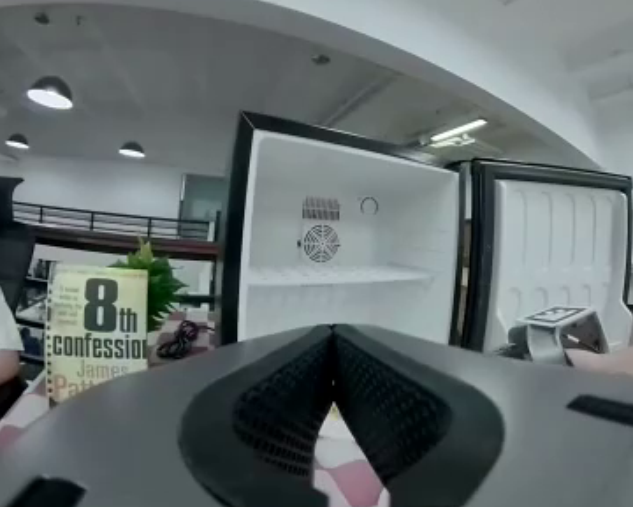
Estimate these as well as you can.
Pixel (373, 85) vs pixel (494, 94), which is nearer the lens? Answer: That's pixel (494, 94).
Quick one: depth of pixel (494, 266) (m)? Answer: 0.41 m, roughly.
Give me the range from the camera to pixel (99, 64). Answer in m. Answer: Roughly 2.22 m.
I want the one farther from the camera, pixel (264, 55) or pixel (176, 27). Answer: Looks like pixel (264, 55).
What's the distance from my viewpoint to pixel (533, 58) (m)? Answer: Estimated at 1.73 m.
I'd like to know the distance between pixel (264, 55) and pixel (494, 94). Answer in m. Answer: Estimated: 2.35 m.
